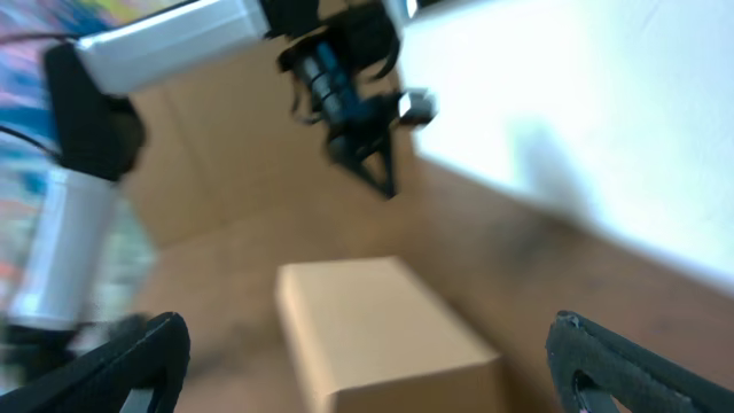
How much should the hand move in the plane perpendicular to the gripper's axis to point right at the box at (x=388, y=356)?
Right 18 millimetres; down 159 millimetres.
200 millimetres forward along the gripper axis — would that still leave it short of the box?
No.
